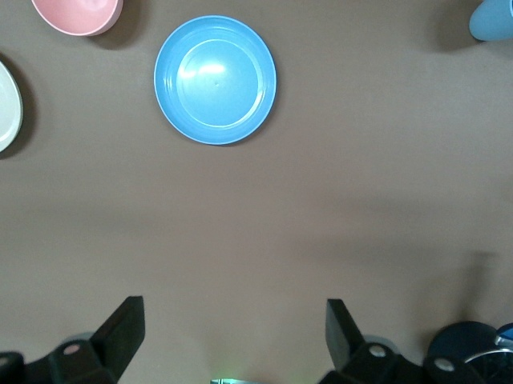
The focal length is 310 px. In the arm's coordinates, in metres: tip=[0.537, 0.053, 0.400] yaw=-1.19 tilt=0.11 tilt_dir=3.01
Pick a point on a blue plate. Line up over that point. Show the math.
Blue plate: at (214, 67)
Spot straight below the gripper: (262, 179)
Offset right in the picture ≈ -0.077 m
Offset up in the picture ≈ 0.190 m
Picture right, in the arm's axes = (cos(yaw), sin(yaw)) = (cos(-1.19), sin(-1.19)) = (0.372, -0.928)
Picture up, in the arm's axes = (-sin(yaw), cos(yaw)) = (0.928, 0.372)
Move = offset right * picture right + offset up * picture up = -0.077 * (0.372, -0.928) + 0.190 * (0.928, 0.372) = (0.148, 0.142) m
New position = tip + move = (0.537, 0.053) + (0.148, 0.142) = (0.685, 0.195) m
Length of the move = sqrt(0.148^2 + 0.142^2) = 0.205 m
Lined up before the move (within 0.02 m)? 0.205 >= 0.02, so no
